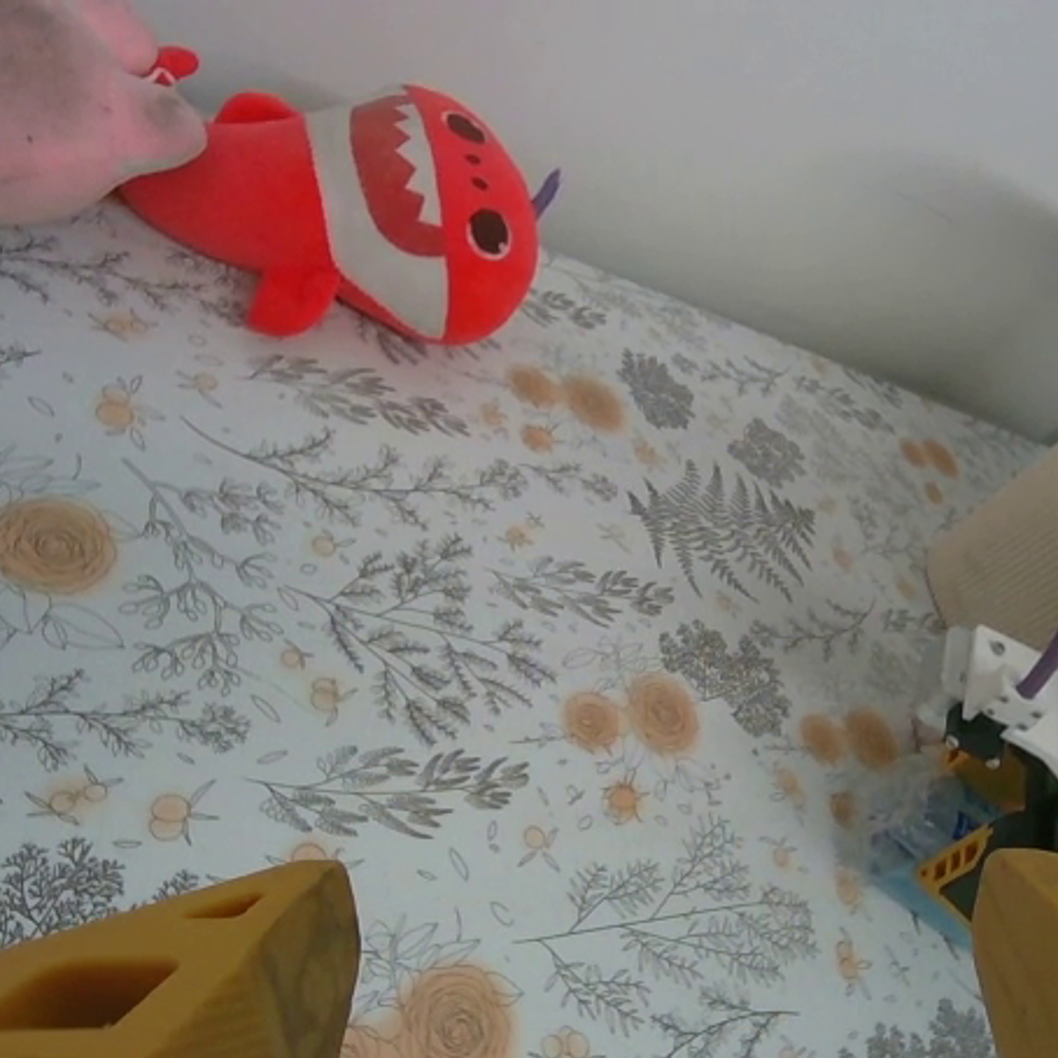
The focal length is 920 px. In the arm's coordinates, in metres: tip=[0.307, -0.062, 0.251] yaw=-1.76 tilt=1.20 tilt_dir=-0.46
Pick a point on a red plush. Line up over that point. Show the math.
Red plush: pixel (355, 210)
Going straight down, the gripper lands: below the picture
Error right in the picture ≈ -0.042 m
Error up in the picture ≈ 0.340 m
Picture right, in the arm's axes = (cos(yaw), sin(yaw)) = (cos(-1.76), sin(-1.76)) = (-0.188, -0.982)
Picture up, in the arm's axes = (-sin(yaw), cos(yaw)) = (0.982, -0.188)
Move = error right × picture right + error up × picture up = -0.042 × (-0.188, -0.982) + 0.340 × (0.982, -0.188) = (0.342, -0.023) m
Goal = tip + move = (0.307, -0.062) + (0.342, -0.023) = (0.649, -0.085) m
Length of the move = √(0.342² + (-0.023)²) = 0.343 m
Already lined up (within 0.02 m)? 0.343 ≥ 0.02, so no
